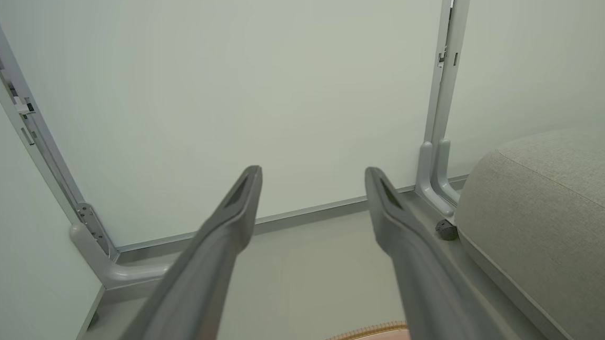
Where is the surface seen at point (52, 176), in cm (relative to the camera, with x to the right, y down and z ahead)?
(-47.4, 1.3, 47.6)

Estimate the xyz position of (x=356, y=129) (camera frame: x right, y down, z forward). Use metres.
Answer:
(0.146, -0.110, 0.697)

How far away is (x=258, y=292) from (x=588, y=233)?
62.5 cm

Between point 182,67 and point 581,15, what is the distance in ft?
3.630

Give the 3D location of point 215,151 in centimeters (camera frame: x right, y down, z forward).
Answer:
(-21.1, -4.5, 62.8)

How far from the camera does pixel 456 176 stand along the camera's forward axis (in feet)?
2.833

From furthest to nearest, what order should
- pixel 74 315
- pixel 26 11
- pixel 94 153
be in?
pixel 94 153, pixel 74 315, pixel 26 11

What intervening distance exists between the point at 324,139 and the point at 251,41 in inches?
11.61

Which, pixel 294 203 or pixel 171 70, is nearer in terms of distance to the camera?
pixel 171 70

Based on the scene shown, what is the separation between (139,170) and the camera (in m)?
0.604

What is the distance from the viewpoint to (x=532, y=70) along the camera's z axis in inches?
28.98

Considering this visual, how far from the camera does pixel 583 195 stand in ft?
1.219

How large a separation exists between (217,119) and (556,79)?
104.0cm

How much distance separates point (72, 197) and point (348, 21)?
730 mm

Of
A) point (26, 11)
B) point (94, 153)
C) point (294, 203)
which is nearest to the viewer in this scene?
point (26, 11)

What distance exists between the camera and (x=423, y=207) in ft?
2.724

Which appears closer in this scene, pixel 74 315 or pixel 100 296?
pixel 74 315

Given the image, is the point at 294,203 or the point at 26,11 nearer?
the point at 26,11

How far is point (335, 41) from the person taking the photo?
0.578 meters

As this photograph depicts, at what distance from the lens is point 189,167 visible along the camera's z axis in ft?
2.069

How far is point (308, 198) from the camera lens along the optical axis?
0.765 m

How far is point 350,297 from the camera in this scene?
60.3 centimetres

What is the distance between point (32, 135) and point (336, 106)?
2.022 feet
